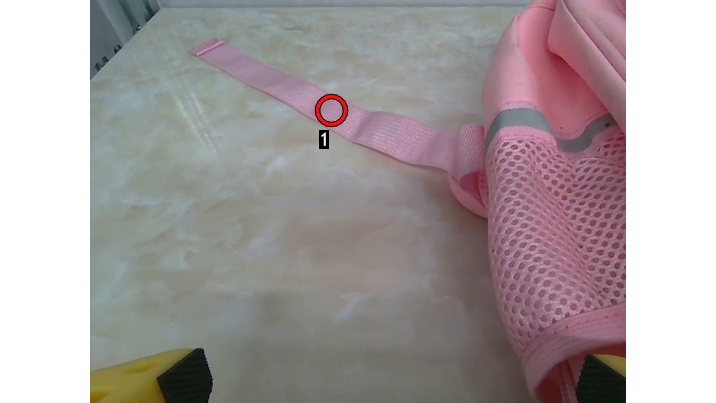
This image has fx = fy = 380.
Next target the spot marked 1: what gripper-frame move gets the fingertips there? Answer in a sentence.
To touch the spot marked 1, the robot must shift its gripper 0.043 m to the left, 0.035 m up and 0.198 m forward.
